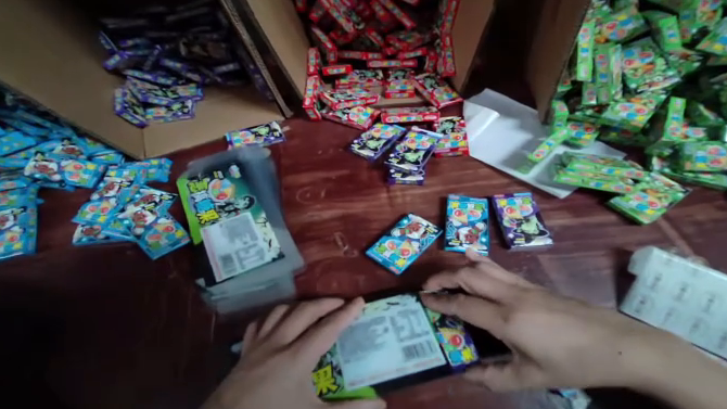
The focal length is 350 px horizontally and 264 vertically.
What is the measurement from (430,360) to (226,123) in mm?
498

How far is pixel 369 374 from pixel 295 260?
15.1 cm

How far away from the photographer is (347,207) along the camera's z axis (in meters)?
0.453

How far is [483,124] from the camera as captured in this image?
1.502ft

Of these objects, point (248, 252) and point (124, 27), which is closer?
point (248, 252)

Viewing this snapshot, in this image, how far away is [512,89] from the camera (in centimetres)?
57.8

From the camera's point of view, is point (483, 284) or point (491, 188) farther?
point (491, 188)

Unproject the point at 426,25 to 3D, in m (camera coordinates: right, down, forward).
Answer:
(0.100, -0.377, 0.488)

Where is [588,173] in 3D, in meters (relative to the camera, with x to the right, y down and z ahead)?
(0.269, -0.049, 0.407)

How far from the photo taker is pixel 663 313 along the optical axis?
0.359 metres

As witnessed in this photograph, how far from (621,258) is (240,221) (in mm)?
432

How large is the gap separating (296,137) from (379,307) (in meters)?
0.326

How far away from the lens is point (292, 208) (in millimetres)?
457

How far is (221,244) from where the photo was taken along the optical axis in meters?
0.414

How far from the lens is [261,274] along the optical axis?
0.404m

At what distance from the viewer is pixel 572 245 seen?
15.98 inches

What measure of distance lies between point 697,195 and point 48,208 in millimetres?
850

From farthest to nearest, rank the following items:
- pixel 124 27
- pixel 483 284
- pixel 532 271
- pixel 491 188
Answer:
pixel 124 27 > pixel 491 188 > pixel 532 271 > pixel 483 284

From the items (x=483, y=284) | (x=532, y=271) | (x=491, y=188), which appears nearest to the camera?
(x=483, y=284)

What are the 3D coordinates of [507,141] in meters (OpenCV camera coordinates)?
(0.202, -0.115, 0.467)

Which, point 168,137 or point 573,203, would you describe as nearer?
point 573,203

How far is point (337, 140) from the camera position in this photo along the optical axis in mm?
506

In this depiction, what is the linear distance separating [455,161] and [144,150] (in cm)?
46.8
